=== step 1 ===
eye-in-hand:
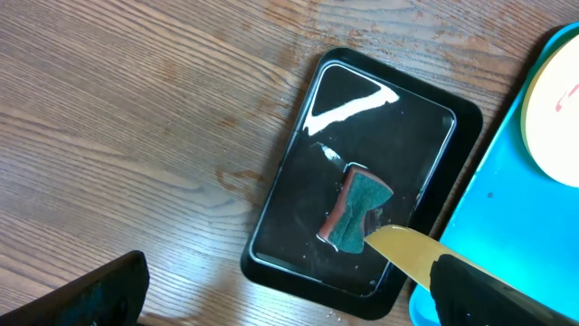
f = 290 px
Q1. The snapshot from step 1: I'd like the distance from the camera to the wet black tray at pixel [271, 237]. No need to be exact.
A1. 36 cm

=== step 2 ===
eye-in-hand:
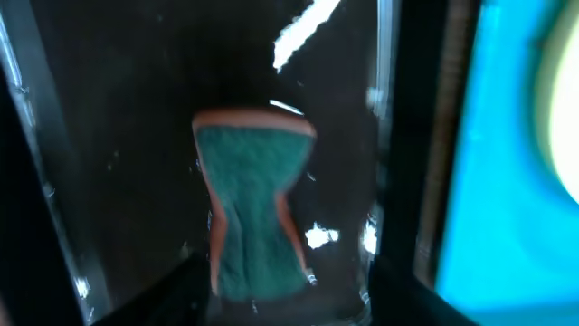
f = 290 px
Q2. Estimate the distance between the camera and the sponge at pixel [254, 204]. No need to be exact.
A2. 13 cm

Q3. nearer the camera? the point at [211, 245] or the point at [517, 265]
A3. The point at [211, 245]

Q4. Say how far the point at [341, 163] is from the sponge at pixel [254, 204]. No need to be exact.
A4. 6 cm

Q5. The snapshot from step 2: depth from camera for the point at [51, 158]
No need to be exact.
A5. 14 cm

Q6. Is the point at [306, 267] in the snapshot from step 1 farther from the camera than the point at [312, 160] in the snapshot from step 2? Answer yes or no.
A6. Yes

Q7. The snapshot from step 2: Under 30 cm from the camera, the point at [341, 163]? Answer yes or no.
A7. Yes

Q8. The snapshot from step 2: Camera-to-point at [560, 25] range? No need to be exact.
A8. 15 cm

